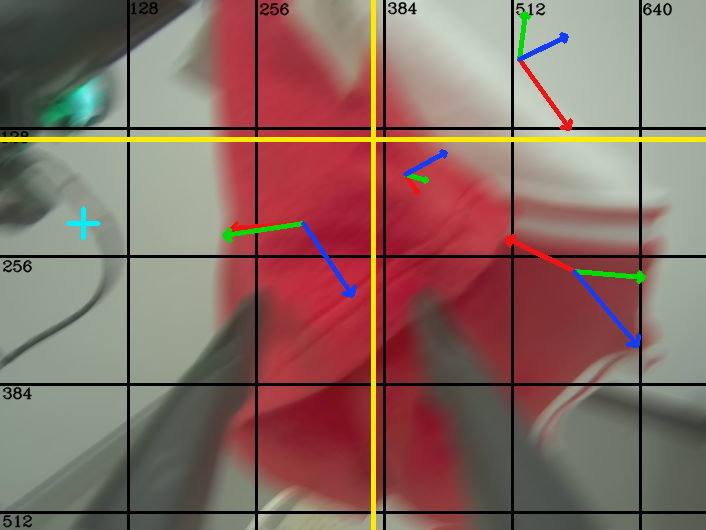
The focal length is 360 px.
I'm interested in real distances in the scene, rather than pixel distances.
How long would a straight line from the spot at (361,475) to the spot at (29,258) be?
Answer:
24.6 in
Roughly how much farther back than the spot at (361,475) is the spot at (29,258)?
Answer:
15.1 in
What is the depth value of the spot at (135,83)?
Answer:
22.8 in
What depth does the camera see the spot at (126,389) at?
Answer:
25.8 in
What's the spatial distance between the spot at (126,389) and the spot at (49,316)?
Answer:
7.6 in
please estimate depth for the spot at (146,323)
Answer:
26.3 in
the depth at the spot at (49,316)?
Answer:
21.7 in
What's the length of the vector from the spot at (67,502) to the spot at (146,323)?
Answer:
13.3 in
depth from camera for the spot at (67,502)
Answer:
22.8 in
